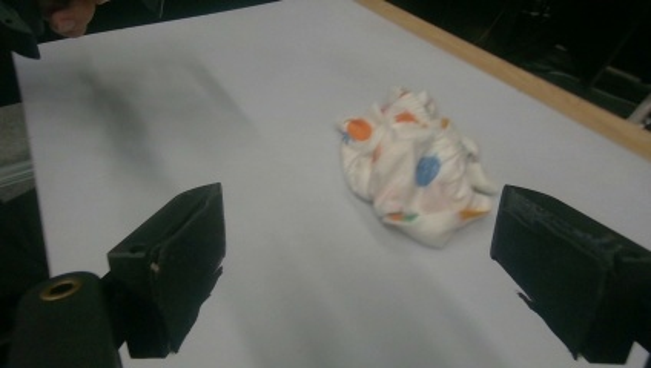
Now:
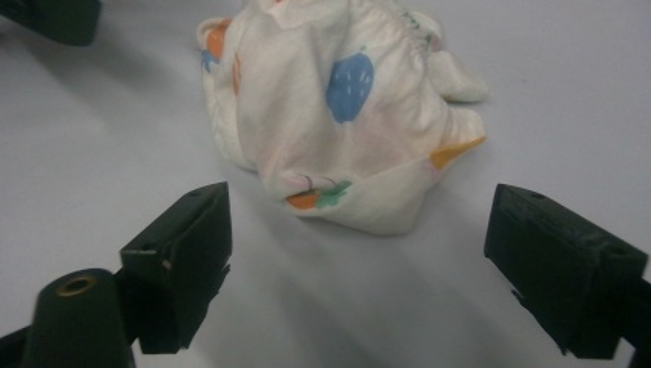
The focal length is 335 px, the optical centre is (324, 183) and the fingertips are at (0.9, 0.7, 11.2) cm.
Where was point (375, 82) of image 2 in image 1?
[440, 171]
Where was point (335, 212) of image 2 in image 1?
[409, 226]
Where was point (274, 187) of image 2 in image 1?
[381, 207]
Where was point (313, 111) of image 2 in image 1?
[409, 177]
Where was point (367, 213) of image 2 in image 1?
[424, 230]
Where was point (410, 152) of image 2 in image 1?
[450, 208]
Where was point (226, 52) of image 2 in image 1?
[372, 142]
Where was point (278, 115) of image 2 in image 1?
[392, 175]
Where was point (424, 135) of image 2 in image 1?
[458, 201]
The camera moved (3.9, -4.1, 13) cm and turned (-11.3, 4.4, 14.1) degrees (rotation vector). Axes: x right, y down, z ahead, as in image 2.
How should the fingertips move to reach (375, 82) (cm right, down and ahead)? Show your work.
Match in image 1: (440, 171)
Lens distortion: small
With the camera's turn undone = (440, 171) rotated by (11.3, -4.4, -14.1) degrees = (401, 80)
Disparity in x = 401 - 375 = 26 px
Pixels from centre = 401 - 324 = 77 px
Depth = (focal length * move right - pixels from centre * move ahead) / disparity = (335 * 3.9 - 77 * 13) / 26 = (1306.5 - 1001) / 26 = 305.5 / 26 = 11.8 cm
Right of the camera = (x - centre x) * depth / focal length = (375 - 324) * 11.8 / 335 = 1.8 cm
Down from the camera = (y - centre y) * depth / focal length = (82 - 183) * 11.8 / 335 = -3.6 cm
From the fingertips = (right, down, depth) - fingertips = (1.8, -3.6, 11.8) - (0.9, 0.7, 11.2) = (0.9, -4.3, 0.6) cm
Between the fingers? no
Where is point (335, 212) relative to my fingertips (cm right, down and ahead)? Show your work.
Match in image 1: (409, 226)
Lens distortion: small
With the camera's turn undone = (409, 226) rotated by (11.3, -4.4, -14.1) degrees = (382, 142)
Disparity in y = 142 - 212 = -70 px
Pixels from centre = 142 - 183 = -41 px
Depth = (focal length * move down - pixels from centre * move ahead) / disparity = (335 * (-4.1) - (-41) * 13) / (-70) = (-1373.5 - (-533)) / (-70) = -840.5 / (-70) = 12.0 cm
Right of the camera = (x - centre x) * depth / focal length = (335 - 324) * 12.0 / 335 = 0.4 cm
Down from the camera = (y - centre y) * depth / focal length = (212 - 183) * 12.0 / 335 = 1.0 cm
From the fingertips = (right, down, depth) - fingertips = (0.4, 1.0, 12.0) - (0.9, 0.7, 11.2) = (-0.5, 0.3, 0.8) cm
Between the fingers? maybe
